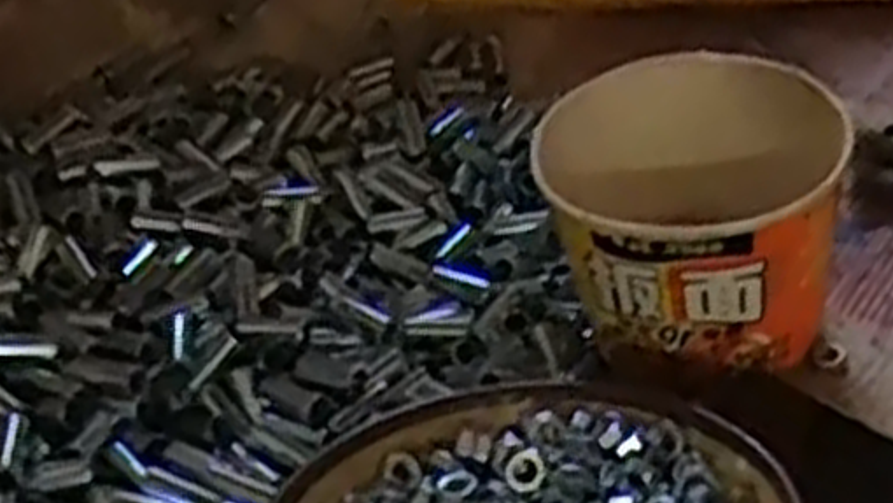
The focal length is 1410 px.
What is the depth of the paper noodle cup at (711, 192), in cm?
66.5
